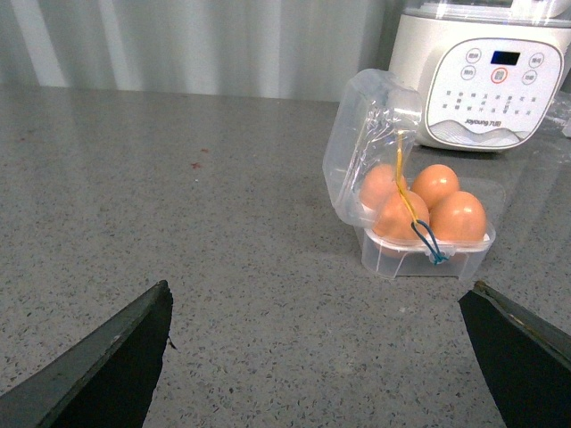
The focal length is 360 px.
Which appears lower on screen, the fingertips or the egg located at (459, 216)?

The fingertips

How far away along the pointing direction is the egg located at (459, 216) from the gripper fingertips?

142 millimeters

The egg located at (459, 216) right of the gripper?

Yes

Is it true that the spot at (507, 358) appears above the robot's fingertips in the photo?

No

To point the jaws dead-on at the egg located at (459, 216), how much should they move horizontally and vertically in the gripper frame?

Right by 115 millimeters; down by 55 millimeters

